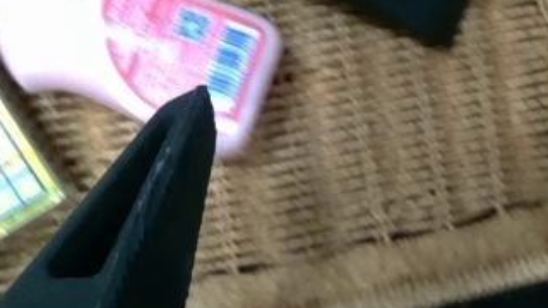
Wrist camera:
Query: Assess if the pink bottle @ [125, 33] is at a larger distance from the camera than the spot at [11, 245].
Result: No
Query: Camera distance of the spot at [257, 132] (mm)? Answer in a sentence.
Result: The depth is 227 mm.
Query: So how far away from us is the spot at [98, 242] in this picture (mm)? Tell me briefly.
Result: About 87 mm.
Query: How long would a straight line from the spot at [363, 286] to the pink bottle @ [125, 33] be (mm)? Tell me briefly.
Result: Just about 116 mm.
